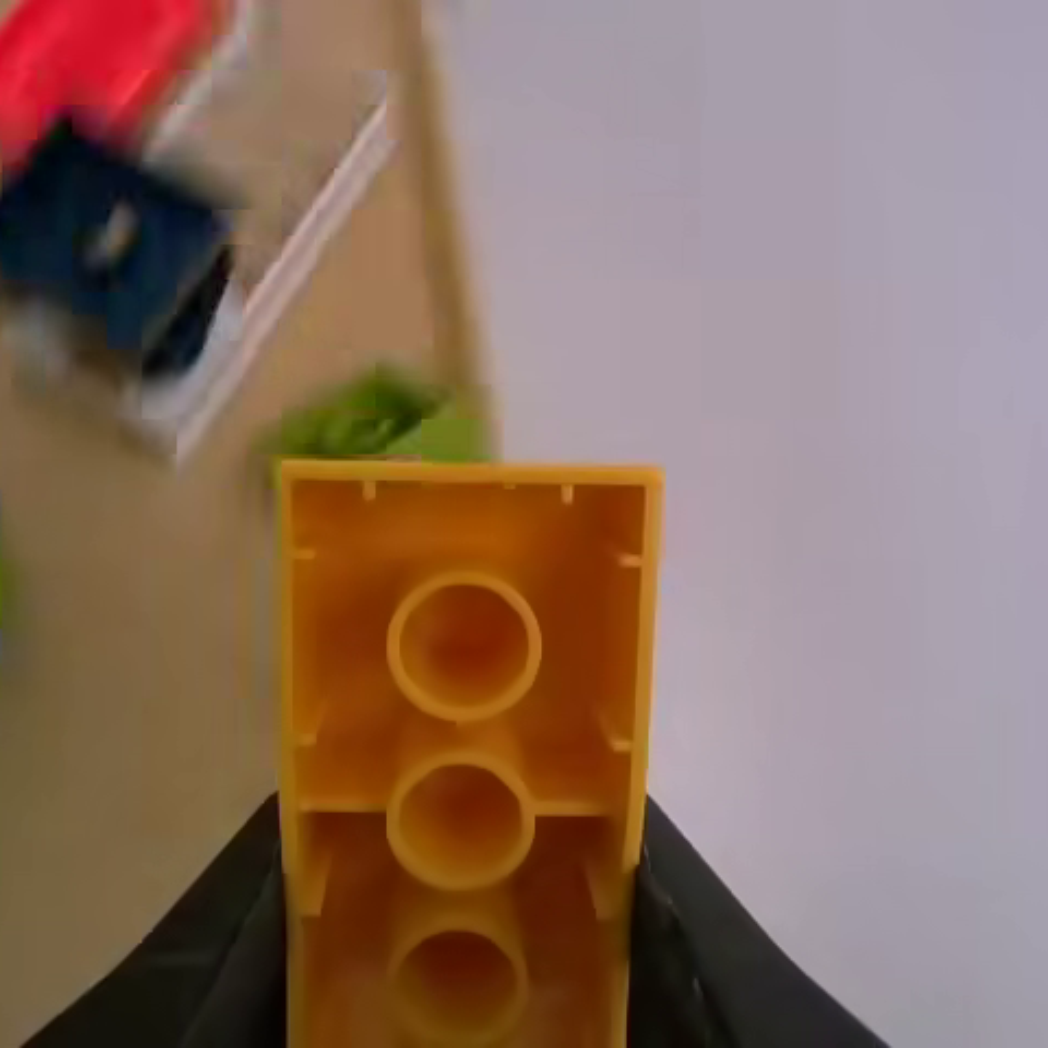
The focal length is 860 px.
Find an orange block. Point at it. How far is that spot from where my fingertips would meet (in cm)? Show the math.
Where the fingertips would meet: at (444, 841), depth: about 9.5 cm
Orange block: at (468, 605), depth: about 8.1 cm
Forward = object depth - fingertip depth = 8.1 - 9.5 = -1.4 cm
Right of the fingertips: about 0.2 cm
Down from the fingertips: about -2.7 cm
Straight-line distance = sqrt(forward^2 + right^2 + down^2) = sqrt((-1.4)^2 + 0.2^2 + (-2.7)^2) = 3.0 cm
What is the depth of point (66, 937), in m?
0.154
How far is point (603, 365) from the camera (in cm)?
19.6
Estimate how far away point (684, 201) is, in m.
0.207
